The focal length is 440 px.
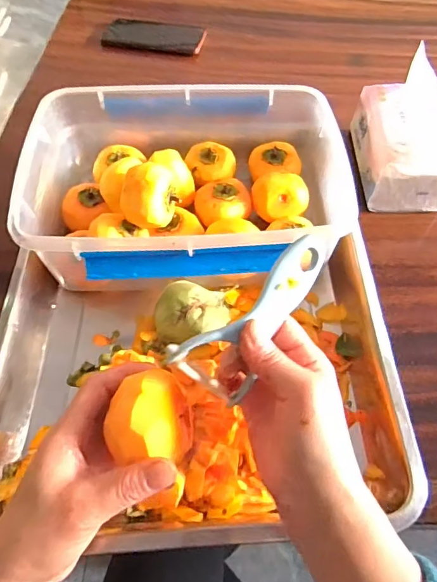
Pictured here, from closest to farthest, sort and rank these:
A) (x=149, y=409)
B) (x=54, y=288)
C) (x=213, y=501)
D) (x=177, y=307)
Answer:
1. (x=149, y=409)
2. (x=213, y=501)
3. (x=177, y=307)
4. (x=54, y=288)

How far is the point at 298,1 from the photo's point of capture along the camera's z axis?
0.792m

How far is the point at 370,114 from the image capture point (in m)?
0.520

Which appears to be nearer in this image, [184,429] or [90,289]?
[184,429]

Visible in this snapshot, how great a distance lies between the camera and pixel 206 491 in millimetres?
354

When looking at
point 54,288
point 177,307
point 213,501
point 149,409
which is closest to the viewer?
point 149,409

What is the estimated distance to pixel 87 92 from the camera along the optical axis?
477mm

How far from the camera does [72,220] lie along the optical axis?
473 millimetres

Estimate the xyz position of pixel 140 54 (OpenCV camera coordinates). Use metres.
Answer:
(-0.127, -0.386, 0.704)

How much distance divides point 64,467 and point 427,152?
447 millimetres

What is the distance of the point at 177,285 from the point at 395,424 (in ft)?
0.743

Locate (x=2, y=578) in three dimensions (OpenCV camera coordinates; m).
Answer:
(-0.110, 0.146, 0.248)

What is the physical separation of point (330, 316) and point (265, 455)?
8.24 inches

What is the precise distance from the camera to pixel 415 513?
0.320 metres

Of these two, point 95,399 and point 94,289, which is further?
point 94,289

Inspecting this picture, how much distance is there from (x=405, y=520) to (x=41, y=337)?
34.5 centimetres

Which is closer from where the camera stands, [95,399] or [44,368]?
[95,399]

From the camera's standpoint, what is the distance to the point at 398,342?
44.3 cm

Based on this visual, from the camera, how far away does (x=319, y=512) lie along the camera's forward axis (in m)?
0.250

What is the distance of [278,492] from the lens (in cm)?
26.2

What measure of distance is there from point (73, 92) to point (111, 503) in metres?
0.404

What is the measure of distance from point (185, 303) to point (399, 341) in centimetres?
22.1

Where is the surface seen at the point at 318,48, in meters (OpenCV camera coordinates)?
(0.168, -0.410, 0.707)
